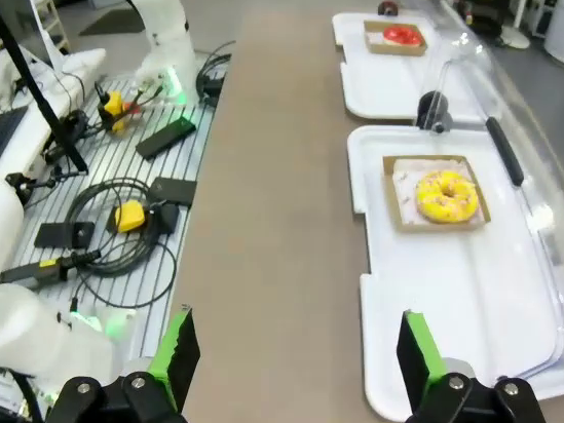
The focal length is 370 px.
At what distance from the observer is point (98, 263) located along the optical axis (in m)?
0.663

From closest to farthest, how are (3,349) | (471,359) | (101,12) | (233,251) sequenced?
(3,349) < (471,359) < (233,251) < (101,12)

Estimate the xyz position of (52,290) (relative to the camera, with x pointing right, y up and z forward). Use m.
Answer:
(-0.458, -0.157, 0.637)

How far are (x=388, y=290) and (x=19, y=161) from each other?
3.015 ft

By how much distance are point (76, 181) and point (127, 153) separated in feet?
0.485

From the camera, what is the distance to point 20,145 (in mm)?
835

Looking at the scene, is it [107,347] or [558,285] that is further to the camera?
[107,347]

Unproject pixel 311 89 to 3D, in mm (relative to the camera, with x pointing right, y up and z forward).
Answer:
(60, 244, 720)

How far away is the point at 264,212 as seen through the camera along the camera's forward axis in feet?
1.792

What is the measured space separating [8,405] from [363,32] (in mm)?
1113

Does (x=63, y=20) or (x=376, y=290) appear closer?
(x=376, y=290)

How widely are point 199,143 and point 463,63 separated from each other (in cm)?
61.1

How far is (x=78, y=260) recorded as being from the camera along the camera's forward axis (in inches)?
25.40

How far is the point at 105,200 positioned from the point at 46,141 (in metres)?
0.347

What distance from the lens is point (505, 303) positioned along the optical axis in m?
0.425

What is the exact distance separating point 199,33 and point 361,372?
2976mm

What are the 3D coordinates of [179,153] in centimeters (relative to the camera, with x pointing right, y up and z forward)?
(-24.2, 13.7, 84.8)

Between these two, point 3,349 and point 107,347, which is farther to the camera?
point 107,347

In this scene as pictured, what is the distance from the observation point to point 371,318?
0.413 m

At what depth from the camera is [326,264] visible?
1.598 ft

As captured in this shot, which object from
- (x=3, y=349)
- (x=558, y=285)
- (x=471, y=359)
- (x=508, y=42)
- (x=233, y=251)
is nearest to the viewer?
(x=558, y=285)

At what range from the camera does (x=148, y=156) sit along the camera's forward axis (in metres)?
0.836

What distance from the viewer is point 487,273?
453mm
